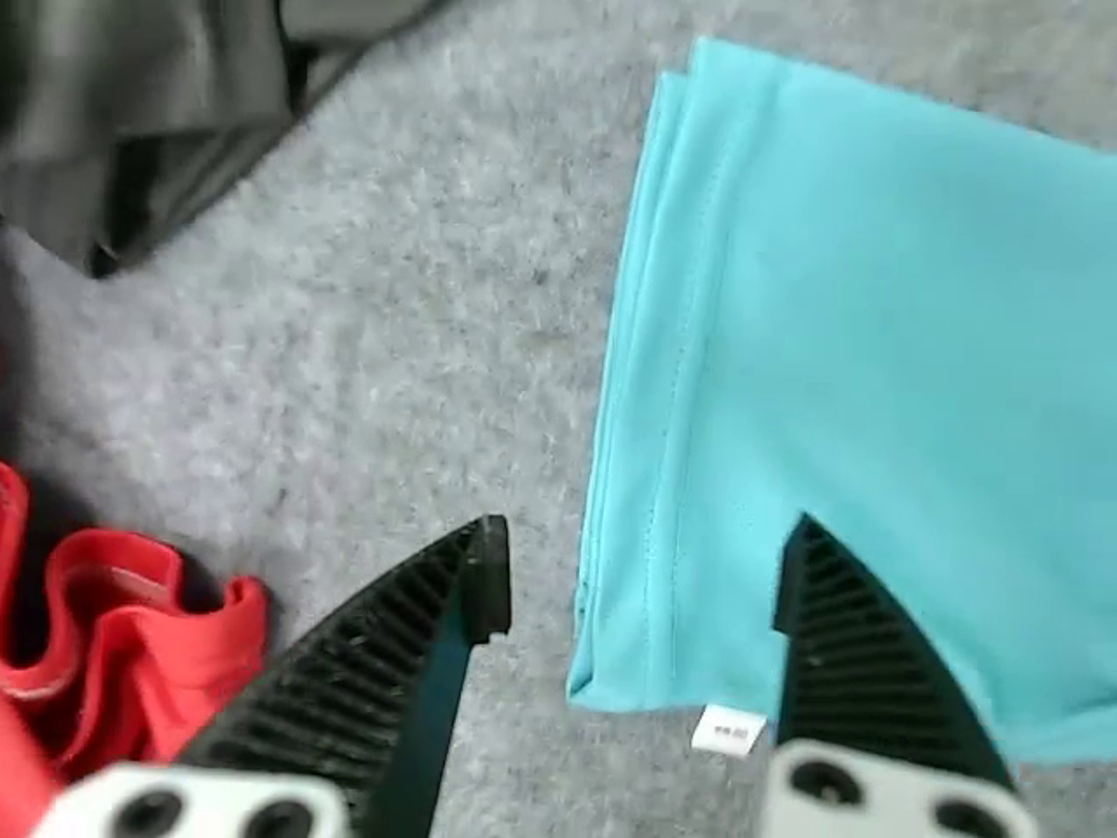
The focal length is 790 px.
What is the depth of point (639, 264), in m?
0.181
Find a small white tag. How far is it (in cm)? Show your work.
Location: (726, 732)
Edges: (698, 725), (756, 738)
Apparent span = sqrt((756 - 698)^2 + (738 - 725)^2) = 59 px
True span ≈ 1.5 cm
Depth = focal length * true span / apparent span = 790 * 1.5 / 59 = 20.1 cm
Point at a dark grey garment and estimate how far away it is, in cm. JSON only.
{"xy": [142, 103], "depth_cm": 16.6}
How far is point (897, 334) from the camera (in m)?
0.184
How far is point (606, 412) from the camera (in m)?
0.187
